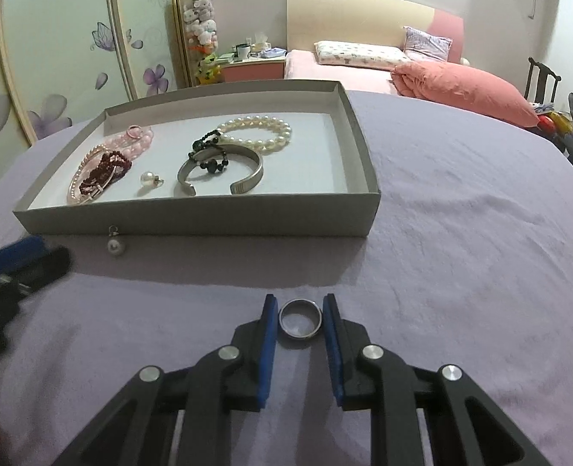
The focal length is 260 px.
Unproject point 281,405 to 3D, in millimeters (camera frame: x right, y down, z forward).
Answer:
(-3, 75, 98)

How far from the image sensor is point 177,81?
5.761 ft

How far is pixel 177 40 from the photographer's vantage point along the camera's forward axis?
1562mm

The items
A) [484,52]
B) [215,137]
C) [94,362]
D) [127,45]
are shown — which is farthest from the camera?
[484,52]

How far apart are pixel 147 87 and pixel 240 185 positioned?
1.74 metres

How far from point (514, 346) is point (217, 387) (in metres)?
0.16

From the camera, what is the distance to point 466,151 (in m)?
0.23

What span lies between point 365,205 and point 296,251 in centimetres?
4.7

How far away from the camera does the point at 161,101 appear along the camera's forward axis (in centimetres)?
28.2

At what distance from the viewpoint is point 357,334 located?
89mm

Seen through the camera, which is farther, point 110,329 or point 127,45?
point 127,45

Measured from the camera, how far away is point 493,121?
0.31 metres

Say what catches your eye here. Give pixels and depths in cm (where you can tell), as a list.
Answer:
- silver ring (301, 318)
- purple cloth (451, 226): 16.0 cm
- grey tray (199, 222): 15.0 cm

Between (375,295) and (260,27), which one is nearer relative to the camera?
(375,295)

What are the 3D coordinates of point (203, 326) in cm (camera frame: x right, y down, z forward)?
(-4.3, 4.7, 12.3)

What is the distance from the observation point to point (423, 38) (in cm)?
139.9

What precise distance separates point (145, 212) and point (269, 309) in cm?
9.7

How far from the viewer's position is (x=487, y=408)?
1.70 inches
